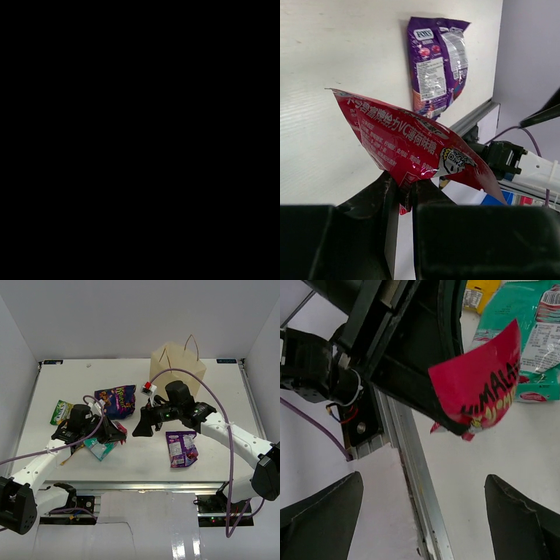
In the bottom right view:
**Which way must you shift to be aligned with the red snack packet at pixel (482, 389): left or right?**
Right.

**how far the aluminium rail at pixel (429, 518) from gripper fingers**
Roughly 26.5 centimeters.

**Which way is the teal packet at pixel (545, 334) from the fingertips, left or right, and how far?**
Right: 12.8 centimeters.

